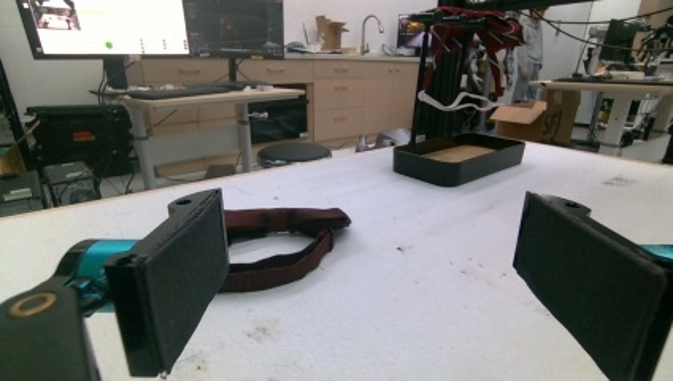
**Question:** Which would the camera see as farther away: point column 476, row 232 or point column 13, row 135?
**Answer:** point column 13, row 135

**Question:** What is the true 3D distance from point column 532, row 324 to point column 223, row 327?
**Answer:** about 6.7 inches

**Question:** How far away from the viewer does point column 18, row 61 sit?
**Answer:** about 88.6 inches

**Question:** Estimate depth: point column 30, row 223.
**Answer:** about 12.0 inches

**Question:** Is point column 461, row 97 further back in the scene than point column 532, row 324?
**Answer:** yep

